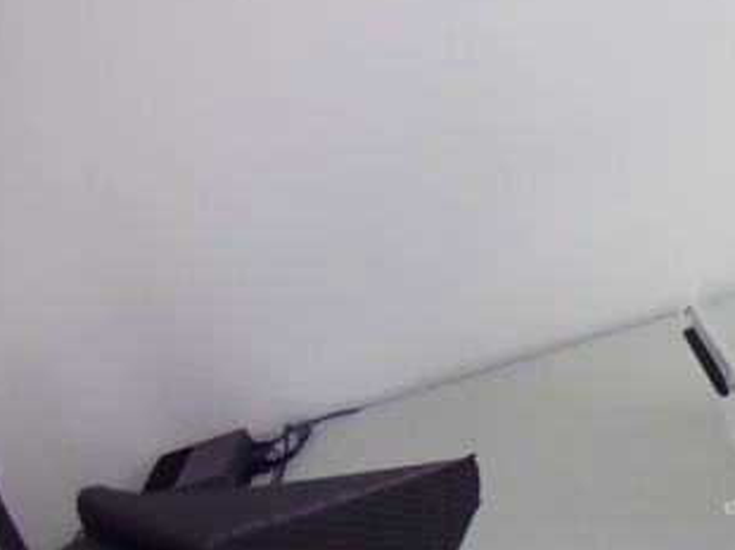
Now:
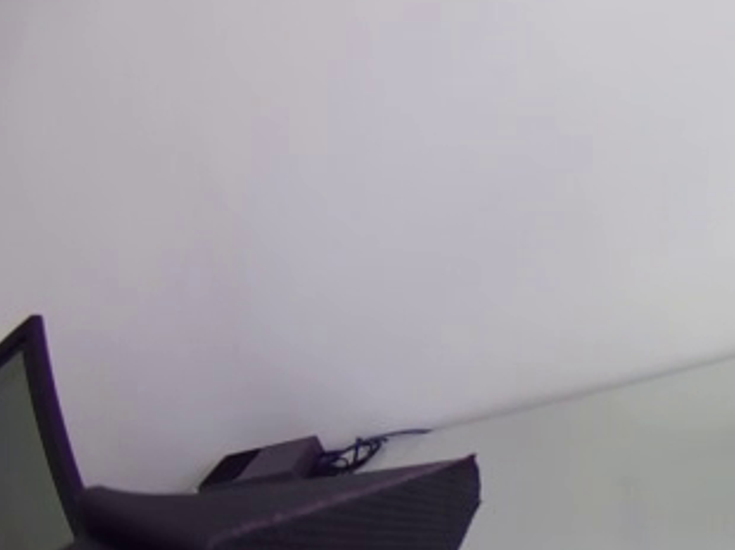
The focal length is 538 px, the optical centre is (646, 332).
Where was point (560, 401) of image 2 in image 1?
[487, 372]
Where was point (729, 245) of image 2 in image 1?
[658, 202]
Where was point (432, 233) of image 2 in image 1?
[340, 208]
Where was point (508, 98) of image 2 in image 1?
[414, 55]
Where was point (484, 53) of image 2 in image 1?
[387, 6]
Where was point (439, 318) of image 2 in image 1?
[355, 297]
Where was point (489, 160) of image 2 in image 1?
[396, 124]
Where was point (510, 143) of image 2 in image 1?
[418, 104]
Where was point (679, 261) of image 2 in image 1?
[605, 222]
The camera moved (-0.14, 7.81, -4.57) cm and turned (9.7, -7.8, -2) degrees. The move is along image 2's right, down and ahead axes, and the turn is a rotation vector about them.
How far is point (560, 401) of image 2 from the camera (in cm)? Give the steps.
Match in image 1: (487, 372)
Lens distortion: small
Without the rotation = (487, 372) rotated by (-9.7, 7.8, 2) degrees = (558, 459)
Disparity in y = 459 − 401 = 58 px
Pixels from centre = 459 − 332 = 127 px
Depth = (focal length × move down − pixels from centre × move ahead) / disparity = (538 × 7.81 − 127 × (-4.57)) / 58 = (4201.78 − (-580.39)) / 58 = 4782.17 / 58 = 82.5 cm
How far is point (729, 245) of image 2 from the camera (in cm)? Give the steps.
Match in image 1: (658, 202)
Lens distortion: small
Without the rotation = (658, 202) rotated by (-9.7, 7.8, 2) degrees = (734, 296)
Disparity in y = 296 − 245 = 51 px
Pixels from centre = 296 − 332 = -36 px
Depth = (focal length × move down − pixels from centre × move ahead) / disparity = (538 × 7.81 − (-36) × (-4.57)) / 51 = (4201.78 − 164.52) / 51 = 4037.26 / 51 = 79.2 cm
